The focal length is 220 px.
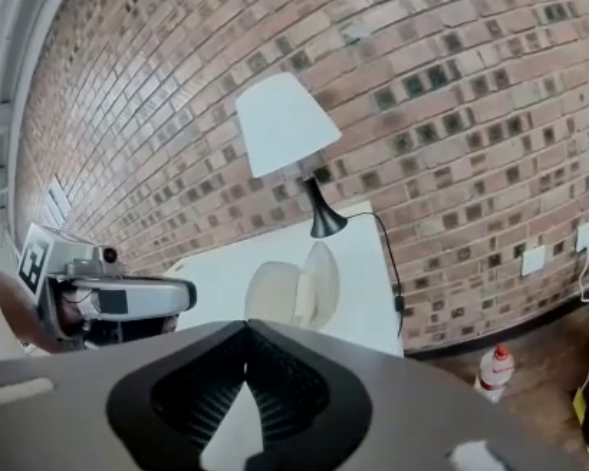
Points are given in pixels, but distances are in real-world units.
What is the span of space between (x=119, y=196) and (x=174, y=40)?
0.76 m

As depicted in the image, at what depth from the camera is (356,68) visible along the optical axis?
45.0 centimetres

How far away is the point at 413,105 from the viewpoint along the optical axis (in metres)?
0.47

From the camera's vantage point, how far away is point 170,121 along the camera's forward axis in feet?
1.99

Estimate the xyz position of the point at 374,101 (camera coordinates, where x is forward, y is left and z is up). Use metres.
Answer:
(0.481, -0.209, 0.322)

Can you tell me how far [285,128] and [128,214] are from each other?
0.95 meters

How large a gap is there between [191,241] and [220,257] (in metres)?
0.23

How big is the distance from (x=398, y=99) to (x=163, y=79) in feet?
2.39

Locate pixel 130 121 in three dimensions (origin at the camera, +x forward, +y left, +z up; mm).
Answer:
(635, 641, 457)

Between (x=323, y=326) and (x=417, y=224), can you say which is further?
(x=417, y=224)

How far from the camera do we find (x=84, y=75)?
0.56 m

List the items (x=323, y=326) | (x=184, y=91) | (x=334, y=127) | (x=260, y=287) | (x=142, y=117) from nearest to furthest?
(x=323, y=326)
(x=260, y=287)
(x=334, y=127)
(x=184, y=91)
(x=142, y=117)

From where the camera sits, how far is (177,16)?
423 millimetres

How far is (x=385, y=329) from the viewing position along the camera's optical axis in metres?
0.25

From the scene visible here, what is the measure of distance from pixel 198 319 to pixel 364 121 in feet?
1.98

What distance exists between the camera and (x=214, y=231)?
78.5 cm

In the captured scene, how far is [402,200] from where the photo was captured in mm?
581

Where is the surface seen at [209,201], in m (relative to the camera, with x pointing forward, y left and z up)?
(0.726, 0.303, 0.120)

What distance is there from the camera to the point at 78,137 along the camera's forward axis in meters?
0.73

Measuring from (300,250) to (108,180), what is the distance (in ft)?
3.35

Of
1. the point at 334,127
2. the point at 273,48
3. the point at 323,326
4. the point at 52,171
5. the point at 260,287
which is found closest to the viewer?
the point at 323,326

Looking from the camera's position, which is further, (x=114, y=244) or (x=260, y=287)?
(x=114, y=244)

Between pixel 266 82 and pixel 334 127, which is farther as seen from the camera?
pixel 334 127
